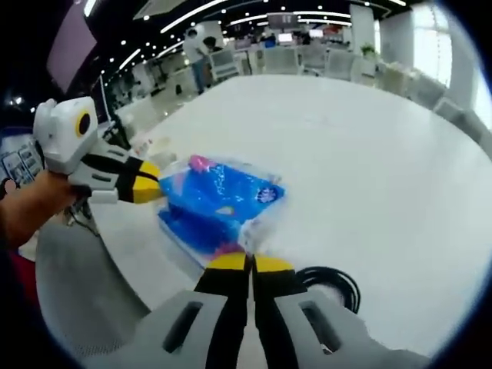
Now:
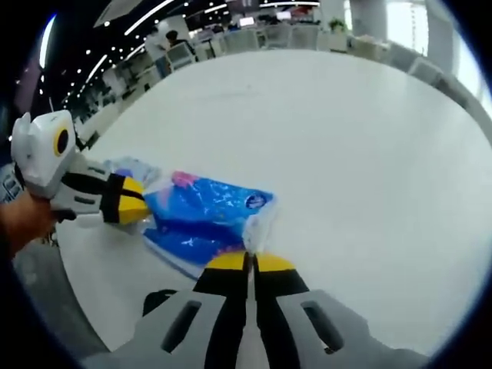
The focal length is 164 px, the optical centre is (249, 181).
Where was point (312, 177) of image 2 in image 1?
[382, 195]
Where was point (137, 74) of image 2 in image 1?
[168, 74]
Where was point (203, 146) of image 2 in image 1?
[309, 164]
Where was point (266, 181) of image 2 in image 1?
[360, 195]
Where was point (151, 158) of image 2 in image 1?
[256, 164]
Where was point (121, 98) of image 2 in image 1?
[150, 94]
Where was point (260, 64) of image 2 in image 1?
[320, 94]
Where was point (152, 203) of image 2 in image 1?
moved
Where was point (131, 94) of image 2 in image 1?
[160, 93]
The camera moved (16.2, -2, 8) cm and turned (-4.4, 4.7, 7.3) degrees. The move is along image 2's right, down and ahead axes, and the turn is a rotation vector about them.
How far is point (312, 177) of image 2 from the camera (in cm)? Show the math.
In image 1: (382, 195)
Lens distortion: too large to triangulate
Depth ≈ 17.1 cm
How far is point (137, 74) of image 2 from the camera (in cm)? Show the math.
In image 1: (168, 74)
Lens distortion: too large to triangulate
Depth ≈ 329.2 cm
